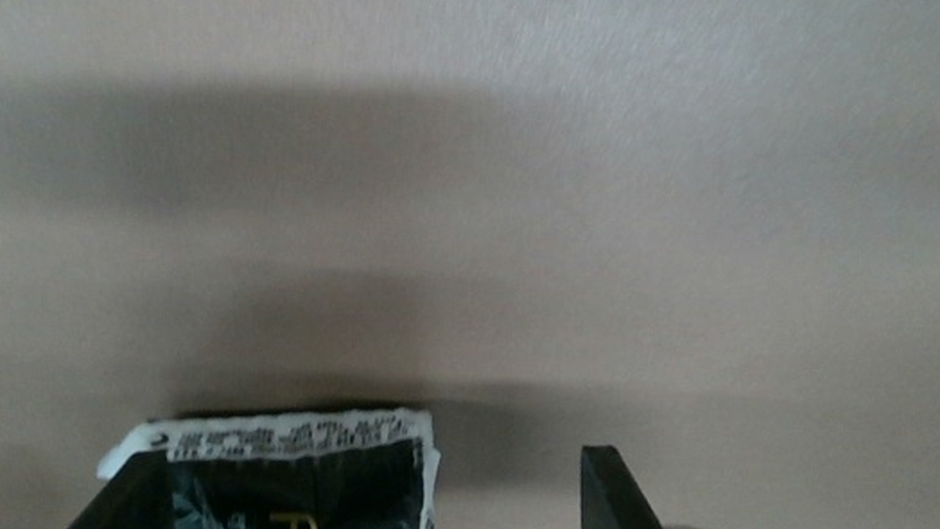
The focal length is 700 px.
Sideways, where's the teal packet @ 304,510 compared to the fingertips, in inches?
0.6 in left.

